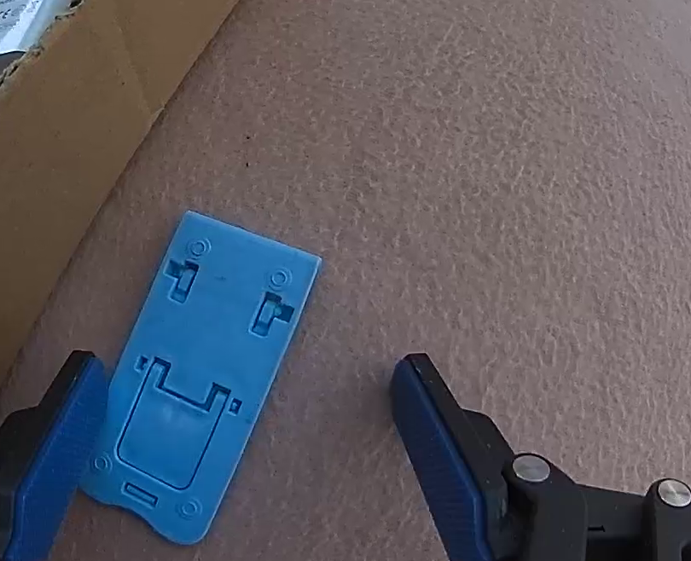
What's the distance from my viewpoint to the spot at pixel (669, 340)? around 5.6 in
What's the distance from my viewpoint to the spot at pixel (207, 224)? around 4.9 in
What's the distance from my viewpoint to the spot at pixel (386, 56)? around 5.9 in
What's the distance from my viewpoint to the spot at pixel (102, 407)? around 4.3 in
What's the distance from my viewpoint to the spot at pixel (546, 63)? around 6.3 in
